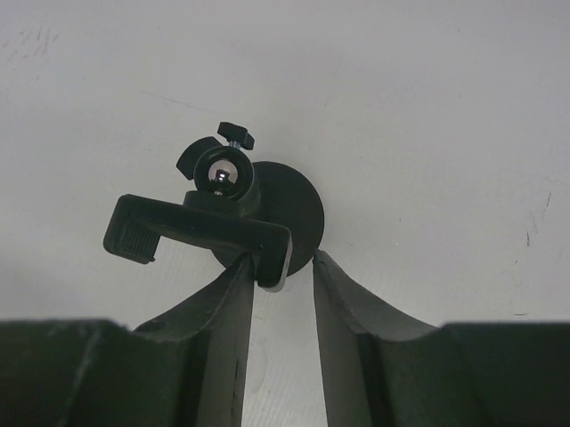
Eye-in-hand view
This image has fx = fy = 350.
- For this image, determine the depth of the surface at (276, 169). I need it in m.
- Close to 0.327 m.
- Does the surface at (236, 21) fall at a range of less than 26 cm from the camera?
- no
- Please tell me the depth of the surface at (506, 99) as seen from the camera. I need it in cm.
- Close to 33.7 cm.
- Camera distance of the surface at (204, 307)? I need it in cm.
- Maybe 8.8 cm.
